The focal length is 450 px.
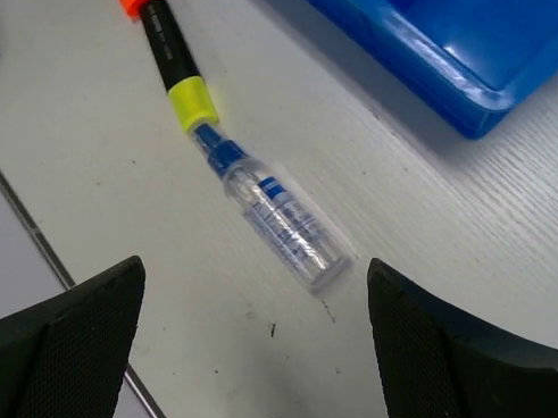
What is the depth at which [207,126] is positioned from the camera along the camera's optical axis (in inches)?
11.58

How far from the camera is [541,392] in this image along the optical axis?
0.05 meters

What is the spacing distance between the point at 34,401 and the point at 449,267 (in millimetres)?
229

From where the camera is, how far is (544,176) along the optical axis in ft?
0.80

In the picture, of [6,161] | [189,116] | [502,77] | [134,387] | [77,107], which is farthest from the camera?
[6,161]

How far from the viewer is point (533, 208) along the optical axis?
245 millimetres

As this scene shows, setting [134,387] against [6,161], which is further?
[6,161]

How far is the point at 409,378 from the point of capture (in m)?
0.10

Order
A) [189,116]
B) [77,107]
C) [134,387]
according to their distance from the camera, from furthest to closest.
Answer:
[77,107] > [134,387] > [189,116]

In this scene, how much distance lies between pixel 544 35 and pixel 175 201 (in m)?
0.25

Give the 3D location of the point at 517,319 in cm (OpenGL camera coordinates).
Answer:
(13.2, -6.1, -24.5)

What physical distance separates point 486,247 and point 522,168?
4.8 cm

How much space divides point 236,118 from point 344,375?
182mm

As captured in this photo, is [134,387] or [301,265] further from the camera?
[134,387]

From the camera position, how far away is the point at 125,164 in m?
0.33

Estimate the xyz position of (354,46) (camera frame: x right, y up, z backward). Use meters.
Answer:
(0.047, 0.102, -0.282)

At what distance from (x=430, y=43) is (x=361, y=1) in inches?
1.40

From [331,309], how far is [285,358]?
0.04 meters

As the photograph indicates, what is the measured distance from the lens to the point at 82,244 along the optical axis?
343 mm

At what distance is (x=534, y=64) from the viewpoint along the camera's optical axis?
17.6 cm

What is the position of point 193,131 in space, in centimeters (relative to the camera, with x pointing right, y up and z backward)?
(-5.7, 5.2, -29.8)

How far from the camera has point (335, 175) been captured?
0.924ft

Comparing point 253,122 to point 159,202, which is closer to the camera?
point 253,122
